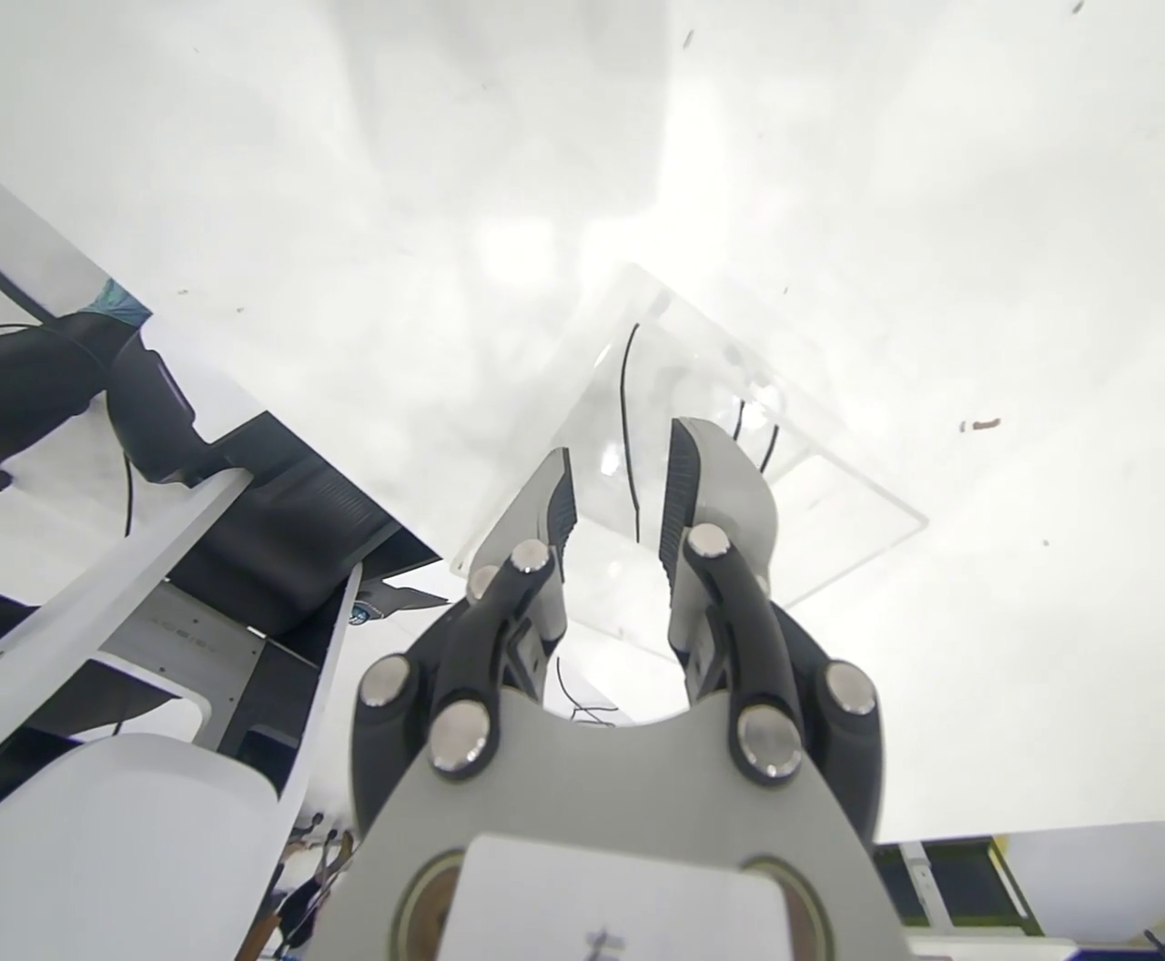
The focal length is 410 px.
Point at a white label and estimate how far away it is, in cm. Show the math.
Position in the image: (528, 899)
Edges: (454, 898), (783, 898)
Size in the image = 783 − 454 = 329 px
Actual size ≈ 3.6 cm
Depth = focal length × actual size / size in the image = 410 × 3.6 / 329 = 4.5 cm
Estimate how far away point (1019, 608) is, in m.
0.190
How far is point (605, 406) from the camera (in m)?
0.135
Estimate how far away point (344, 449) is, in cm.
14.6
